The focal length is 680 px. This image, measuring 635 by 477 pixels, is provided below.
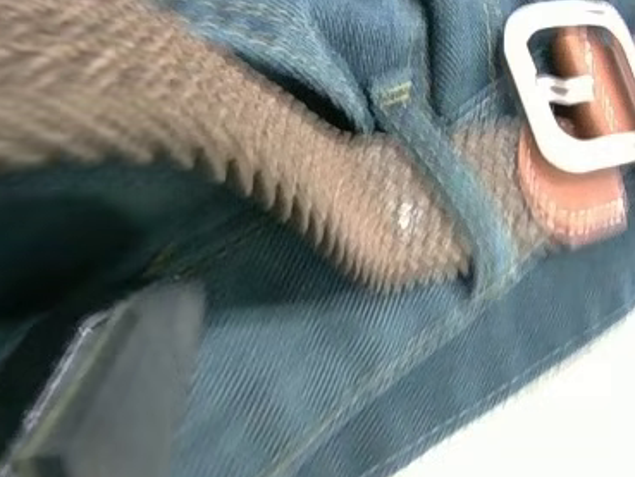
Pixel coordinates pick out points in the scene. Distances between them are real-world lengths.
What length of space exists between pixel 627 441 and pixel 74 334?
168 mm

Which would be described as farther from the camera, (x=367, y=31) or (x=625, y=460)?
(x=625, y=460)

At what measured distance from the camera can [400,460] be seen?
0.415 feet

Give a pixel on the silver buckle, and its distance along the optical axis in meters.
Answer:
[585, 86], 0.153 meters

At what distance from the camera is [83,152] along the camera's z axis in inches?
2.91

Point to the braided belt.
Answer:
(150,117)

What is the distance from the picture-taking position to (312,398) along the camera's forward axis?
11.4 cm

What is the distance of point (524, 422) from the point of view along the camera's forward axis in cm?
16.3

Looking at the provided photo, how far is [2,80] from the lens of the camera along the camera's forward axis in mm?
68

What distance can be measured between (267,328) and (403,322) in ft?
0.092

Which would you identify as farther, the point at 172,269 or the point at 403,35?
the point at 403,35

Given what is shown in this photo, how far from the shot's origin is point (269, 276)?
0.371 ft

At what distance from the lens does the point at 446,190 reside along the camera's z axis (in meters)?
0.129

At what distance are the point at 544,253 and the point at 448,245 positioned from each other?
3.5cm

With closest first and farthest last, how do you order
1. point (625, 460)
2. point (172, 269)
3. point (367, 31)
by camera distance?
point (172, 269), point (367, 31), point (625, 460)

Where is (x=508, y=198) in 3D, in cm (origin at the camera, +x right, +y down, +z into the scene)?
(4.0, -0.8, 14.0)

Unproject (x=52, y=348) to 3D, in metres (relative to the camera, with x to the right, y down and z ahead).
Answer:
(-0.026, 0.011, 0.069)

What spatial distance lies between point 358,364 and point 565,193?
0.065m

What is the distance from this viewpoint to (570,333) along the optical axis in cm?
15.9
